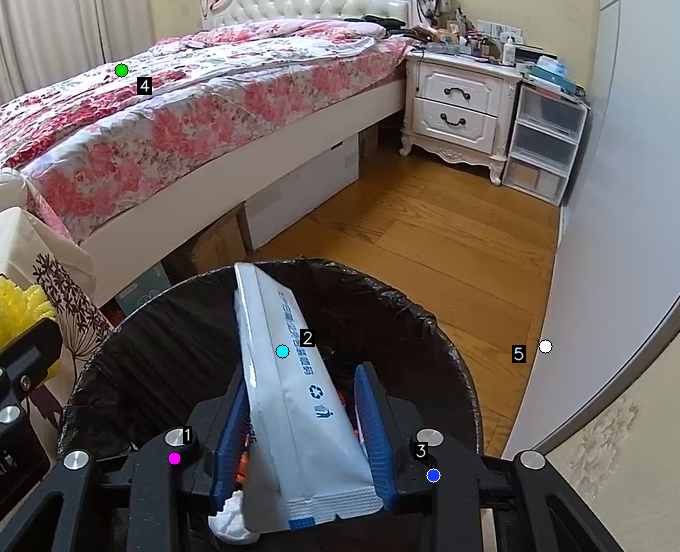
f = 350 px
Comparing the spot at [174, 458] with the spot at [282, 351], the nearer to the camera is the spot at [174, 458].
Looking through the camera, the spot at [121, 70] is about 95 centimetres away.
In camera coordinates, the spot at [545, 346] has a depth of 77 centimetres.
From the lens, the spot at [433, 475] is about 7 centimetres away.
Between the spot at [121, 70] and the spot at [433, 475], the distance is 146 centimetres.
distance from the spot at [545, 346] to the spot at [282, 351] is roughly 88 centimetres
